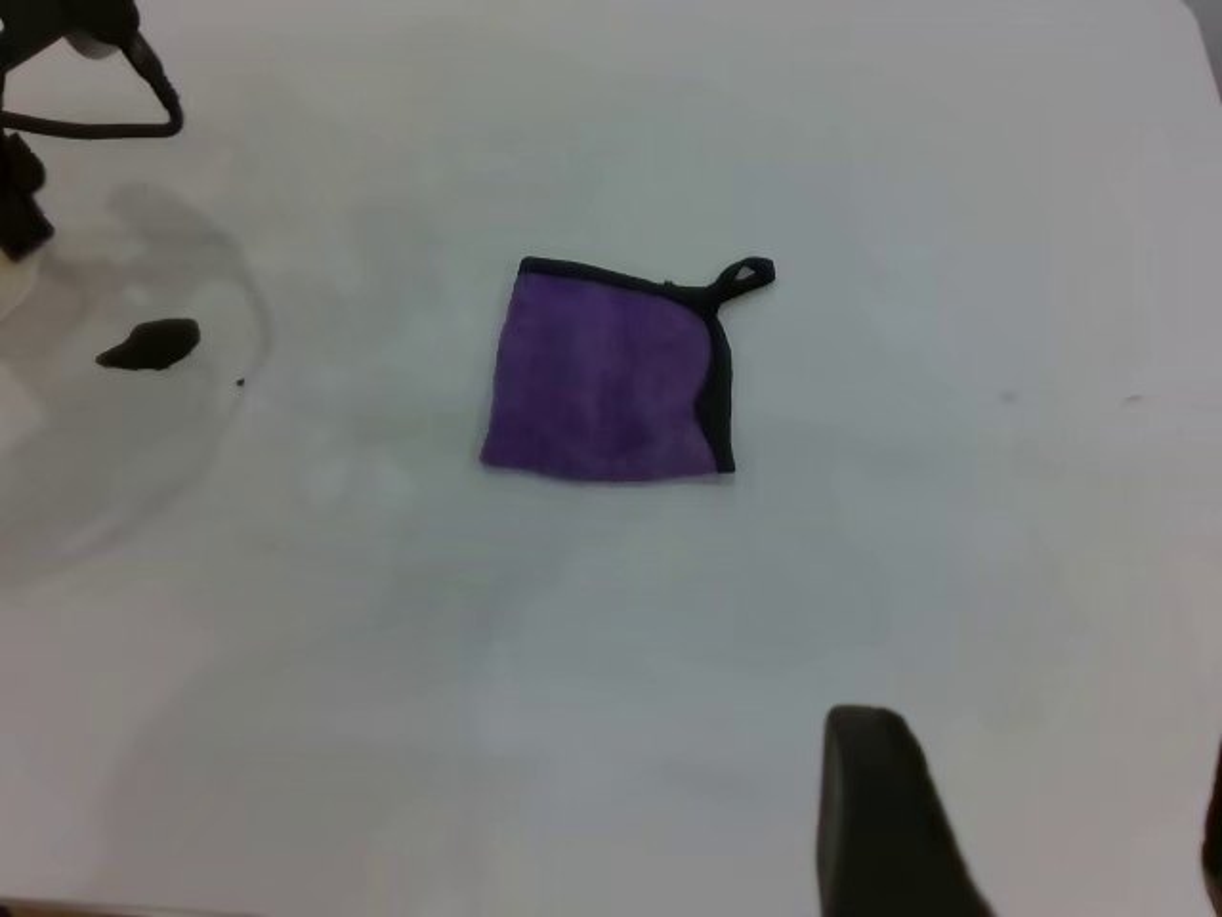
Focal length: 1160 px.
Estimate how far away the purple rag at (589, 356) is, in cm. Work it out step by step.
Physical span: about 11.4 cm
Endpoints: (502, 342), (730, 379)
Span in pixels = sqrt((730 - 502)^2 + (379 - 342)^2) = 231 px
Distance = focal length * physical span / span in pixels = 1160 * 11.4 / 231 = 57.2 cm
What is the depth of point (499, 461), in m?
0.545
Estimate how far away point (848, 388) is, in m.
0.565
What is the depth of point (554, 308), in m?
0.586
